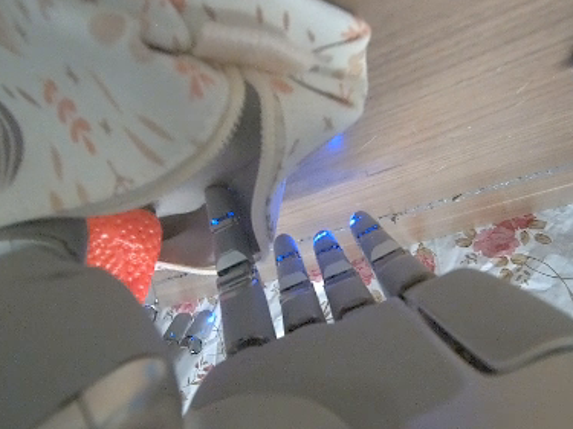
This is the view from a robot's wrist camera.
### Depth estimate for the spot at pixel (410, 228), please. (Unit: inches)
16.4 inches

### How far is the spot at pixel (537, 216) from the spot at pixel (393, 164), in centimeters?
44.5 centimeters

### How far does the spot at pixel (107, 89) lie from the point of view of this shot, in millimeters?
71 millimeters

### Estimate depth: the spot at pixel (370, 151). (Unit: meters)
0.188 meters

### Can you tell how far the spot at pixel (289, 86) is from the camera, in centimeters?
8.4 centimeters

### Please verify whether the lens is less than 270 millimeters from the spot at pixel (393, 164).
yes

